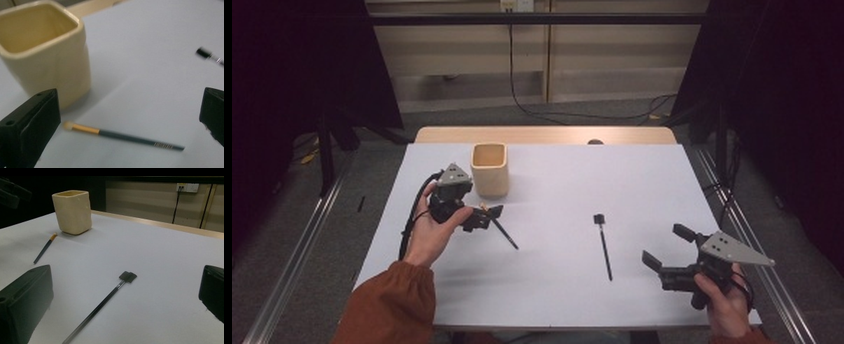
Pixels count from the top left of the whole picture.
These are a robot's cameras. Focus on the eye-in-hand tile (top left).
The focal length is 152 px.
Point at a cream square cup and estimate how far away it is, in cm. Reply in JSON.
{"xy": [40, 49], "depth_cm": 12.9}
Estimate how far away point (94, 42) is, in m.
0.314
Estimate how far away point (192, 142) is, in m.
0.198
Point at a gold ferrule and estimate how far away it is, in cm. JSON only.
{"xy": [86, 128], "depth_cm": 19.9}
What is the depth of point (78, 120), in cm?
20.8
